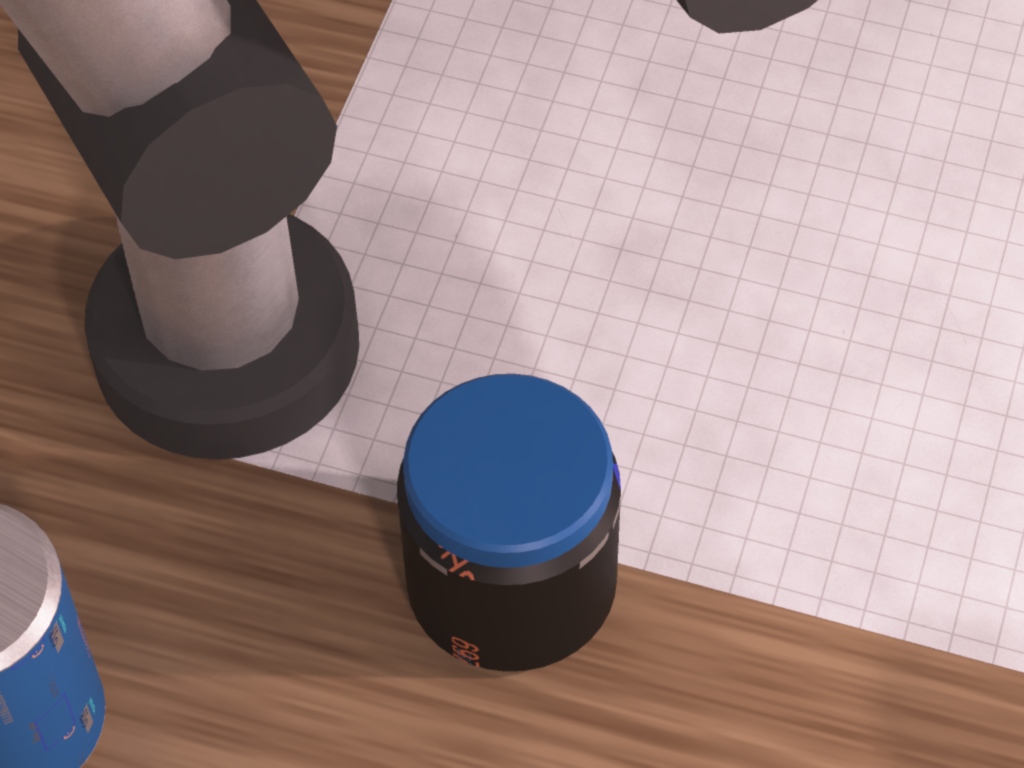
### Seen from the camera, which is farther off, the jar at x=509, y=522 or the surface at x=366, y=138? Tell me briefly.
The surface at x=366, y=138 sits farther back.

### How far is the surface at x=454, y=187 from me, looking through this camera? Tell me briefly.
109.4cm or so.

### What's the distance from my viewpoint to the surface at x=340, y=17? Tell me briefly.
Close to 115.0cm.

